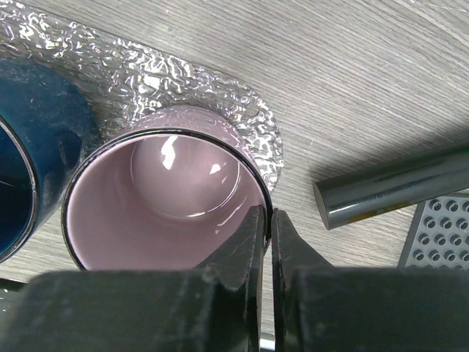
Seen from the wrist camera, the navy mug at 28,127 is offset from the fingertips by 3.7 inches to the left.
Straight-line range from the fingertips to the dark cylinder at 389,186: 4.3 inches.
The navy mug at 28,127 is at a depth of 4.9 inches.
Measured along the approach axis, the fingertips are short of the mauve mug at 167,187 by 2.0 inches.
In the photo, the mauve mug at 167,187 is found to the left of the gripper.
